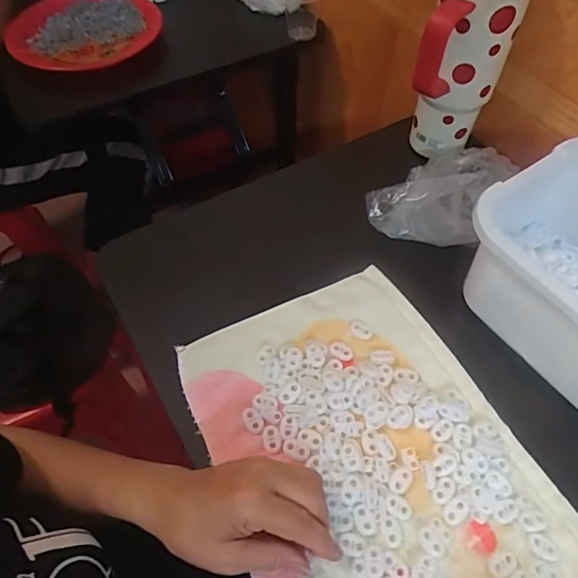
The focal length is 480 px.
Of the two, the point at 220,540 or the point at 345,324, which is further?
the point at 345,324

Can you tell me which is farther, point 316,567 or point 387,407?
point 387,407

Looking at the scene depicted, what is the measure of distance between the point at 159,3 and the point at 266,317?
736mm

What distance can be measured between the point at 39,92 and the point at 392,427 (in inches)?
28.68

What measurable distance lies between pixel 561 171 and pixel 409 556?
0.365 m

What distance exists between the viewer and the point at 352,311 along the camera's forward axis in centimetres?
47.8

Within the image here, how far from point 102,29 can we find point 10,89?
0.182m

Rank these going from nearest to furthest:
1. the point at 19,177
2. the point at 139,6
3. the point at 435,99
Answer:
the point at 435,99 → the point at 139,6 → the point at 19,177

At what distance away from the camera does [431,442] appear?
0.400 metres

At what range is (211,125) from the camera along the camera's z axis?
974 millimetres

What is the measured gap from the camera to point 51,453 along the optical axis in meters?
0.408

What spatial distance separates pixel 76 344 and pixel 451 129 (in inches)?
24.01

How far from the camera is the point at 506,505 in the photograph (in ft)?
1.211

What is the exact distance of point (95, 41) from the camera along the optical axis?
30.45 inches

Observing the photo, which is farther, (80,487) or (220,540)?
(80,487)

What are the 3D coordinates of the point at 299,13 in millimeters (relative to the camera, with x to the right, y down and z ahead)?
(19, -473, 814)

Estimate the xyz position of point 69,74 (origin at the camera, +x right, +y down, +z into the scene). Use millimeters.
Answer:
(-336, -327, 729)

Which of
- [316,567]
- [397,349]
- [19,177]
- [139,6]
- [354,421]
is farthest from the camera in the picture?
[19,177]

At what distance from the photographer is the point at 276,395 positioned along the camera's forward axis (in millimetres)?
420

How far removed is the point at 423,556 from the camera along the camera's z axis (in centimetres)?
35.0

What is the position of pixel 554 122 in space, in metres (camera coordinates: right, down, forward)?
(0.322, -0.201, 0.573)

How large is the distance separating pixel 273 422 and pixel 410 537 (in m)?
0.137

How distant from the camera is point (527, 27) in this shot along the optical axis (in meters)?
0.493
